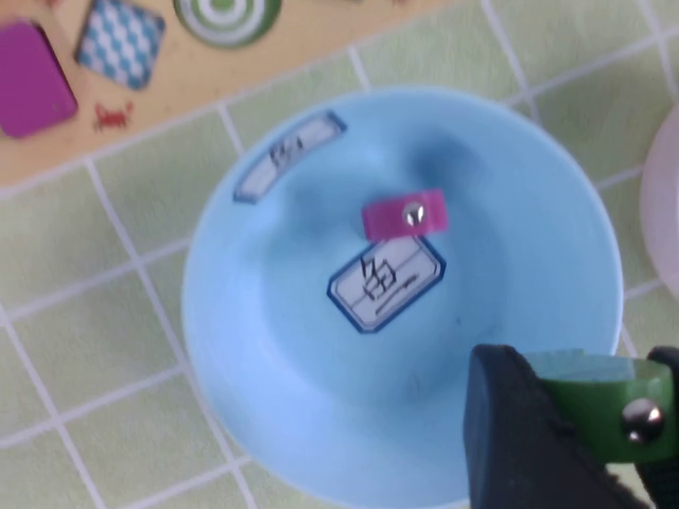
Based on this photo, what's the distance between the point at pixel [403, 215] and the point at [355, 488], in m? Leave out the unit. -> 0.078
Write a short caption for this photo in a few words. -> Gripper over a blue dish on tiles
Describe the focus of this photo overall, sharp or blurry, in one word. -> Blurry
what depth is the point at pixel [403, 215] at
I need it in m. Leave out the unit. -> 0.179
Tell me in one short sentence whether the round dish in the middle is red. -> No, the dish is light blue.
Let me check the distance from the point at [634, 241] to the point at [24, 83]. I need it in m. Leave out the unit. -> 0.206
